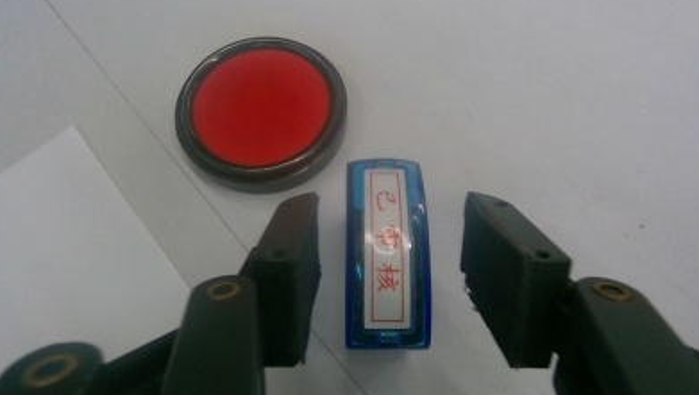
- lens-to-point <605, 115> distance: 16.6 centimeters.
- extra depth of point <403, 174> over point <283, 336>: 2.4 centimeters.
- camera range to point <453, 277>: 14.3 centimeters.
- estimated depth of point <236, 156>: 14.9 centimeters.
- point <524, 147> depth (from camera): 16.1 centimeters.
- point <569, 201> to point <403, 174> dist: 9.2 centimeters.
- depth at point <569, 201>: 15.2 centimeters.
